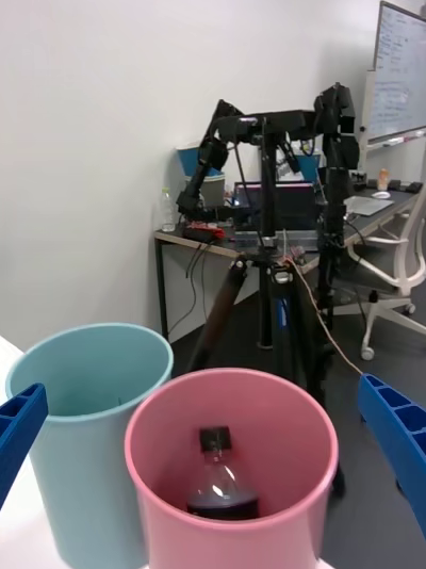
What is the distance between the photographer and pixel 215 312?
977 mm

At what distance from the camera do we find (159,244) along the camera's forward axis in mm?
2031

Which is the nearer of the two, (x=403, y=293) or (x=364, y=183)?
(x=403, y=293)

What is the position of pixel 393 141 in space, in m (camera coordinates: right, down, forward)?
(1.464, -1.165, 3.373)

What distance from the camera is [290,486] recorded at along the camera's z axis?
397 mm

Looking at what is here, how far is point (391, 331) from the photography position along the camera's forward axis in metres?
2.471

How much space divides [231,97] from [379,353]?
158.4 centimetres

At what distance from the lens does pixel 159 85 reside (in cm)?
182.3

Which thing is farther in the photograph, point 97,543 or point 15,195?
point 15,195

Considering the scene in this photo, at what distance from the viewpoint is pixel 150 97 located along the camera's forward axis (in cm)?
180.4

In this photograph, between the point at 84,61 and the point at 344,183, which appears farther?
the point at 84,61

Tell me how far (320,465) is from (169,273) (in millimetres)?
1874

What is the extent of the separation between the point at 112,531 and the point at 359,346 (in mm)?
2127

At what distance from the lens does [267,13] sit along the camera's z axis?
227.3cm

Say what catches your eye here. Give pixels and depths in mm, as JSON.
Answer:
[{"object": "pet bottle", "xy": [220, 484], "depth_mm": 425}]

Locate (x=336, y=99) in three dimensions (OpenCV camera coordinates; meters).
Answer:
(0.210, -0.316, 0.705)

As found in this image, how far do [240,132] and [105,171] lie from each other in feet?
3.392

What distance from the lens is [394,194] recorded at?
251.8 cm
